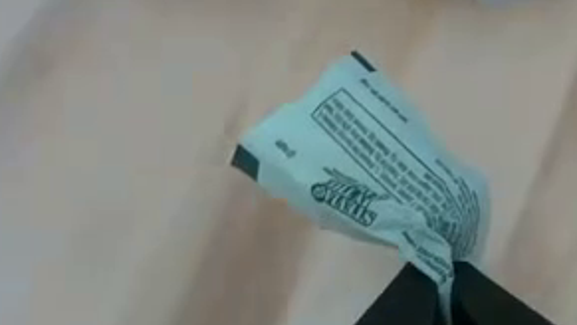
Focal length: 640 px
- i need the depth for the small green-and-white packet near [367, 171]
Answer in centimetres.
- It's roughly 11.1 centimetres from the lens.
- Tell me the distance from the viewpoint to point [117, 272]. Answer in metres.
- About 0.181 metres from the camera.
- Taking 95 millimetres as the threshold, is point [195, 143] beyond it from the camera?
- yes
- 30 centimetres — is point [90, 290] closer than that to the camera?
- yes
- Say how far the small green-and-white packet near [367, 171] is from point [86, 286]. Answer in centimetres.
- Somewhere around 10.4 centimetres.
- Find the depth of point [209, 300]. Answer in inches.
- Depth: 6.6 inches.
